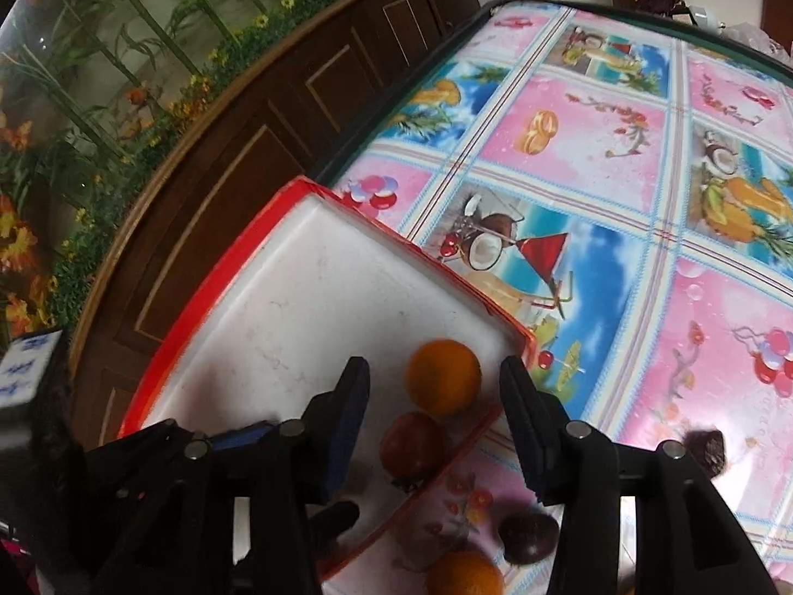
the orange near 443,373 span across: 3.4 centimetres
